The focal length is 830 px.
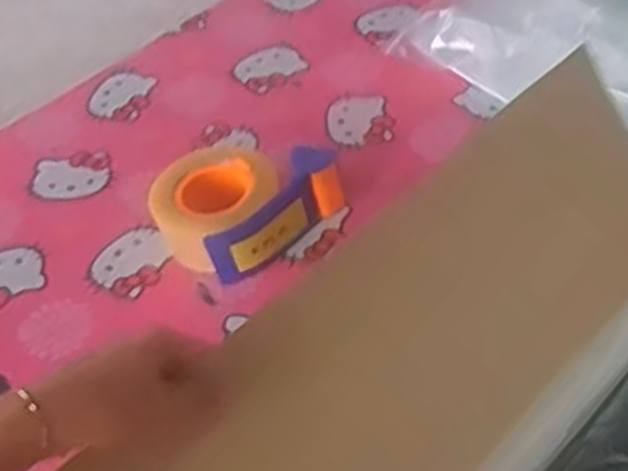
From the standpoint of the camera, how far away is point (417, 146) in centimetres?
89.3

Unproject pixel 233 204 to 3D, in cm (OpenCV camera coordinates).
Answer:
(-7.2, -2.7, 78.4)

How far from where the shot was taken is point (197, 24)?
3.616 feet

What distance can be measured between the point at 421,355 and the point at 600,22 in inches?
20.09

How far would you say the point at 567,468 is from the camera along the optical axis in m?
0.52

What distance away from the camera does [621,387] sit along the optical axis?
1.813ft

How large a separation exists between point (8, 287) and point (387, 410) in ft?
1.36

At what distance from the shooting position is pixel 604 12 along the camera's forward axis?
36.59 inches

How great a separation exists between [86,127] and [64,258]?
0.654 ft

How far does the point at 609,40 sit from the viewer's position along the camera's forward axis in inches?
35.20

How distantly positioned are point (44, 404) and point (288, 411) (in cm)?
16.8

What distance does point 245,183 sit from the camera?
2.595 ft

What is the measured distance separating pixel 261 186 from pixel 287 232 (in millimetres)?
47

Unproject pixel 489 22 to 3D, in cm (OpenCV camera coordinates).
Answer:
(19.0, -22.6, 90.9)

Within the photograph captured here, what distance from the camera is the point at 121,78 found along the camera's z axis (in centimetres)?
103.7

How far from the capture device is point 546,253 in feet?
2.01

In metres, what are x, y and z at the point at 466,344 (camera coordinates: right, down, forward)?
(0.114, 0.082, 0.607)
